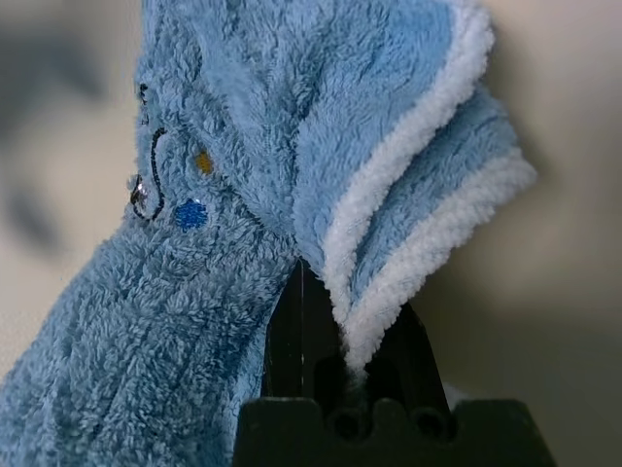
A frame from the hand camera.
If I'm looking through this camera, how far away is the point at (341, 420), in cm?
=> Approximately 6.6 centimetres.
How far does the point at (462, 364) lie from the point of view of this shot, in cm?
=> 12.1 centimetres or so.
Camera distance of the cloth seen at (292, 176), in cm?
=> About 11.0 centimetres from the camera.
Where along the depth axis is the point at (111, 265), counting from the camera, in cm?
=> 12.0 centimetres or so.
